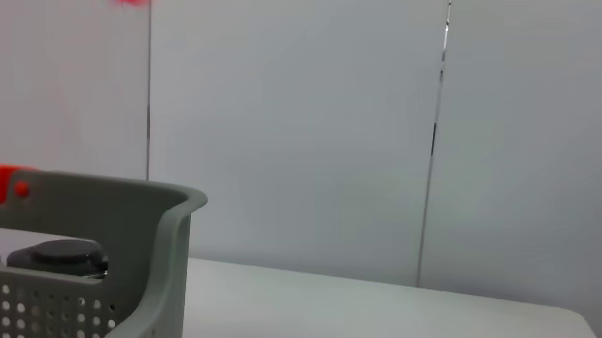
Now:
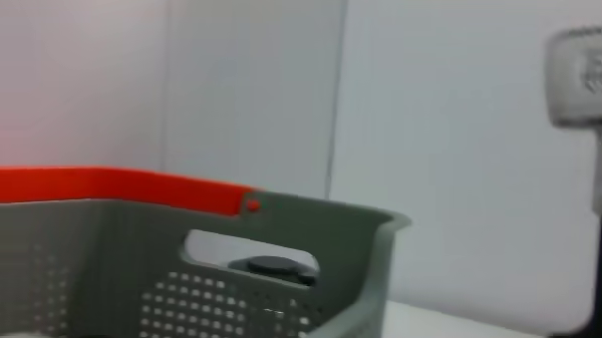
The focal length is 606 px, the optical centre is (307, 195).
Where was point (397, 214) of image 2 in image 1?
[194, 193]
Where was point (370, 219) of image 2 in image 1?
[163, 199]
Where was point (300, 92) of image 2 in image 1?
[103, 42]
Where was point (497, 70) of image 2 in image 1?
[313, 16]
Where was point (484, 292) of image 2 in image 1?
[316, 244]
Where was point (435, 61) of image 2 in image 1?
[249, 6]
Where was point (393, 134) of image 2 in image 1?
[212, 87]
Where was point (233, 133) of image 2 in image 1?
[28, 92]
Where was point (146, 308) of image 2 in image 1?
out of view
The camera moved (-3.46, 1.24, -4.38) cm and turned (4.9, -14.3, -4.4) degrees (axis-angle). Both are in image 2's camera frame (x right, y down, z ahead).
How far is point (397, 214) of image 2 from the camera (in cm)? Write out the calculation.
In image 1: (194, 193)
Lens distortion: small
Without the rotation = (194, 193) rotated by (-4.9, 14.3, 4.4) degrees = (345, 242)
Disparity in x = 345 - 397 = -52 px
Pixels from centre = 345 - 307 = 38 px
Depth = (focal length * move right - pixels from centre * move ahead) / disparity = (606 * (-3.46) - 38 * (-4.38)) / (-52) = (-2096.76 - (-166.44)) / (-52) = -1930.32 / (-52) = 37.1 cm
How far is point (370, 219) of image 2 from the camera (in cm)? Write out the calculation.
In image 1: (163, 199)
Lens distortion: small
Without the rotation = (163, 199) rotated by (-4.9, 14.3, 4.4) degrees = (315, 245)
Disparity in x = 315 - 370 = -55 px
Pixels from centre = 315 - 307 = 8 px
Depth = (focal length * move right - pixels from centre * move ahead) / disparity = (606 * (-3.46) - 8 * (-4.38)) / (-55) = (-2096.76 - (-35.04)) / (-55) = -2061.72 / (-55) = 37.5 cm
